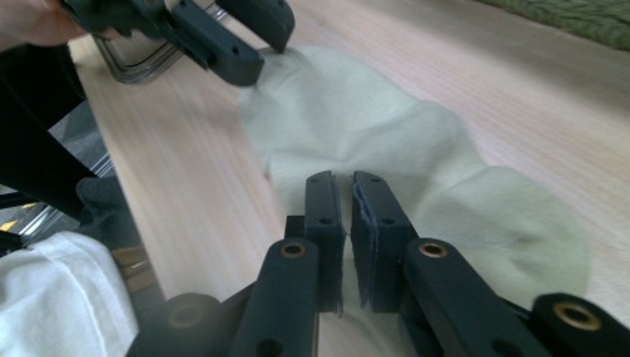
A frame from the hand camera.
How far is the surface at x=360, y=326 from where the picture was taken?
about 11 cm
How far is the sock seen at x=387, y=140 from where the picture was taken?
about 12 cm
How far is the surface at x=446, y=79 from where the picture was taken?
about 14 cm
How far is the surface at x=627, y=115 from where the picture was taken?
about 11 cm
